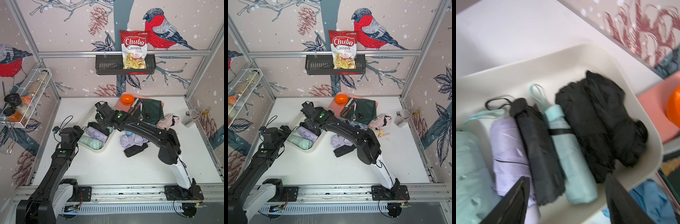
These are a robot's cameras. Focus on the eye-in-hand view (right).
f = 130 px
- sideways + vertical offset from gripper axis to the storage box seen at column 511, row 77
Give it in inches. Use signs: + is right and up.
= -4.3, 1.3
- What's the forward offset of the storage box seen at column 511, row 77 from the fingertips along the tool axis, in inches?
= 7.1
